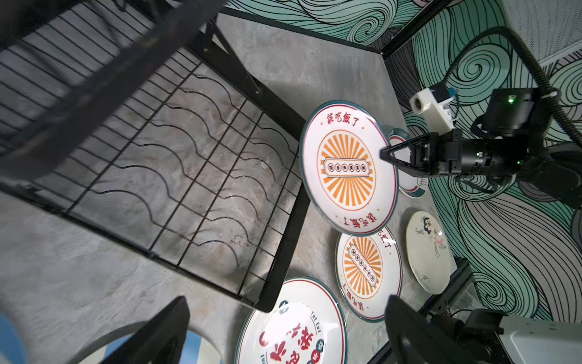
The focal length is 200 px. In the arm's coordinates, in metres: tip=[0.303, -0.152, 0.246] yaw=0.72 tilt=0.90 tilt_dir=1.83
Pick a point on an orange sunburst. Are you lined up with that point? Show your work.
Orange sunburst: at (346, 170)
Going straight down, the gripper lands at: (208, 270)
Error right in the image ≈ 0.172 m
Error up in the image ≈ 0.135 m
Image right, in the arm's axes = (cos(yaw), sin(yaw)) = (cos(0.72), sin(0.72)) = (0.752, 0.659)
Image up, in the arm's axes = (-sin(yaw), cos(yaw)) = (-0.659, 0.752)
Move = error right × image right + error up × image up = 0.172 × (0.752, 0.659) + 0.135 × (-0.659, 0.752) = (0.040, 0.215) m
Goal = tip + move = (0.303, -0.152) + (0.040, 0.215) = (0.343, 0.063) m
Distance to move = √(0.040² + 0.215²) = 0.219 m
Lined up (within 0.02 m)? 0.219 ≥ 0.02, so no
